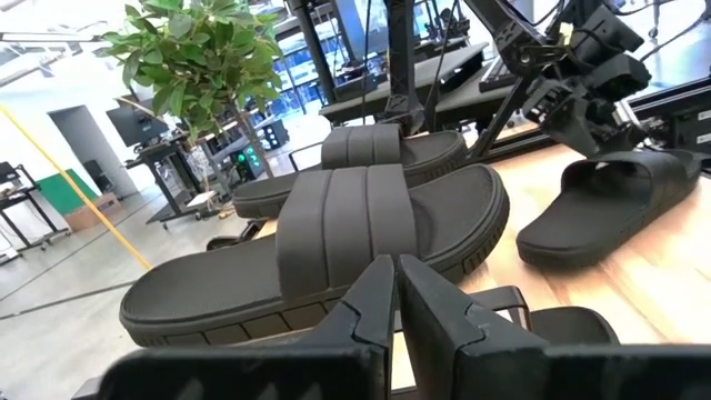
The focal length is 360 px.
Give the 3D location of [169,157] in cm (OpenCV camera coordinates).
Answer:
(-194.8, -47.9, 369.1)

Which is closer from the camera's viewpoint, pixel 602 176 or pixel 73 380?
pixel 602 176

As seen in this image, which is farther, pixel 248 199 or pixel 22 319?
pixel 22 319

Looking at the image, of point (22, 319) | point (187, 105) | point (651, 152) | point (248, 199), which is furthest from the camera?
point (22, 319)

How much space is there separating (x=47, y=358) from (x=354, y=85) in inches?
102.52

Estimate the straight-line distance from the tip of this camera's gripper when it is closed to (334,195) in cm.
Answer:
8.3

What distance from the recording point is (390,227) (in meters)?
0.164

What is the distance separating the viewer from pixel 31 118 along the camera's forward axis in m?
4.362

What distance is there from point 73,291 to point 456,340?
406.4 cm

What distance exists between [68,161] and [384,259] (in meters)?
5.921

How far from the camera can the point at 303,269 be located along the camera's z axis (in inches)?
6.46

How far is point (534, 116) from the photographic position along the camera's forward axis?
477 millimetres

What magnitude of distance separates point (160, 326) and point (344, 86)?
1047mm

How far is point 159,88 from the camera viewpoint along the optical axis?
18.20 inches

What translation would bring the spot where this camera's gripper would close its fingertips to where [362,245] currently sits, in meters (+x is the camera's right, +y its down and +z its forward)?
(-0.008, 0.000, 0.053)

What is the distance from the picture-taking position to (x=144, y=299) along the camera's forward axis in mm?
206

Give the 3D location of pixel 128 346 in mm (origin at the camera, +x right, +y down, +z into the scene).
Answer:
(-1320, 817, 2044)

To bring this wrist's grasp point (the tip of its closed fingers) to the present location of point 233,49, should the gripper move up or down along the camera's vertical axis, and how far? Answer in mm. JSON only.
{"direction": "up", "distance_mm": 221}

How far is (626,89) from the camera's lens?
0.455 metres

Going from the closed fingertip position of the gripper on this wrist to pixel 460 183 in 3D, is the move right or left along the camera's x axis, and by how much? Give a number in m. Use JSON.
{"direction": "right", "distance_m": 0.052}

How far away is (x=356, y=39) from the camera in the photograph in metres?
1.045

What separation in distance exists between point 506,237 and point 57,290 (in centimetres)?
422.9

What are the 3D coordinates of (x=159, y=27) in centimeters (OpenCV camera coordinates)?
(-24.1, -21.4, 43.2)

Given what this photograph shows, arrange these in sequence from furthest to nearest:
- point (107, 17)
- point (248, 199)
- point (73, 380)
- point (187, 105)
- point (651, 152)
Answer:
point (107, 17) → point (73, 380) → point (187, 105) → point (651, 152) → point (248, 199)

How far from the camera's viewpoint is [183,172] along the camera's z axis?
3.745 meters

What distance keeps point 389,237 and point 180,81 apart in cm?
42.3

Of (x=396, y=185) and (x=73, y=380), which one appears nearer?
(x=396, y=185)
